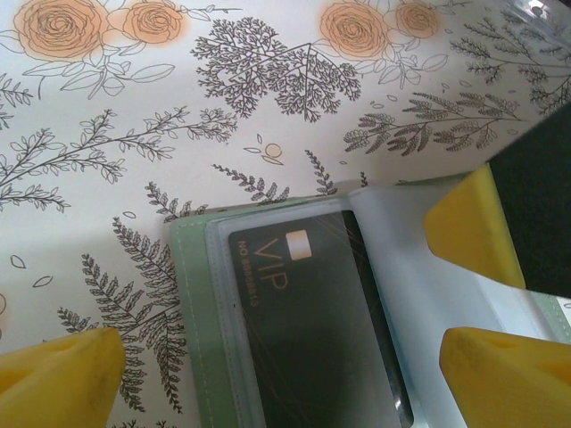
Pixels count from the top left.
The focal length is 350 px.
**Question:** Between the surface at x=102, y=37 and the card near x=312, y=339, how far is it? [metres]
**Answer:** 0.168 metres.

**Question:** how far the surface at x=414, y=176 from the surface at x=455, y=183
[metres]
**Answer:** 0.020 metres.

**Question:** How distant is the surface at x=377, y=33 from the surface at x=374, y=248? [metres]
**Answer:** 0.127 metres.

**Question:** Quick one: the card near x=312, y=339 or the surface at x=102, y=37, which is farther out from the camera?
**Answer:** The surface at x=102, y=37.

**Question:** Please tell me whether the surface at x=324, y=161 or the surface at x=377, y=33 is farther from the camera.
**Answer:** The surface at x=377, y=33.

